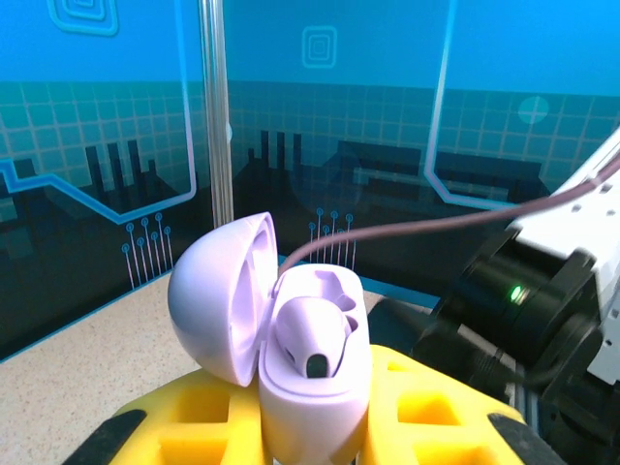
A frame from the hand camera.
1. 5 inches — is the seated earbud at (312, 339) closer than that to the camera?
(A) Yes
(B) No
A
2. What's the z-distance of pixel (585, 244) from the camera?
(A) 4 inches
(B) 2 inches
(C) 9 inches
C
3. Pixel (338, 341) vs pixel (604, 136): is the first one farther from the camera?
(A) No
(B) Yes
A
